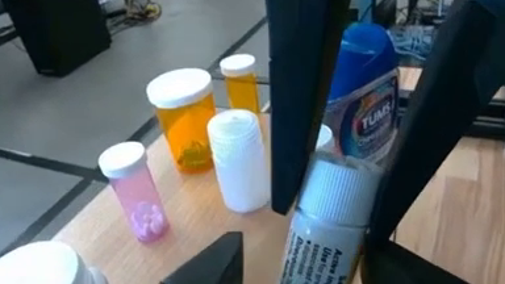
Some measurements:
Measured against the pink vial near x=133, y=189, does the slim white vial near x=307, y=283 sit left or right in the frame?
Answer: right
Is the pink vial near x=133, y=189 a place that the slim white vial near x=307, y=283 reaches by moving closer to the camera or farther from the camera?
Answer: farther
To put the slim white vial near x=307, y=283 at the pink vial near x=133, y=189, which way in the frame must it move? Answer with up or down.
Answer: up
